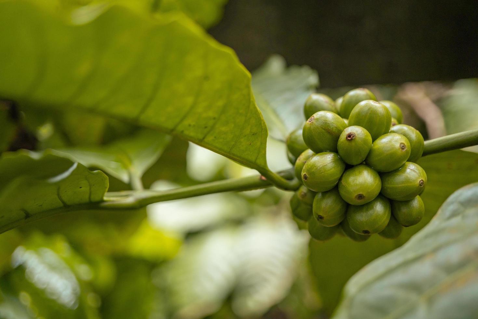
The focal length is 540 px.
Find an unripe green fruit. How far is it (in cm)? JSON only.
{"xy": [388, 152], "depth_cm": 15.1}
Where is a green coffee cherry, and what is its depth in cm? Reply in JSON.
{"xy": [404, 182], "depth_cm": 15.3}
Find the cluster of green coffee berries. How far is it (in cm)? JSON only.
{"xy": [357, 167], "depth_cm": 15.6}
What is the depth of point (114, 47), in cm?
13.4
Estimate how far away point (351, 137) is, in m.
0.151
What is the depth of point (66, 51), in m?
0.130
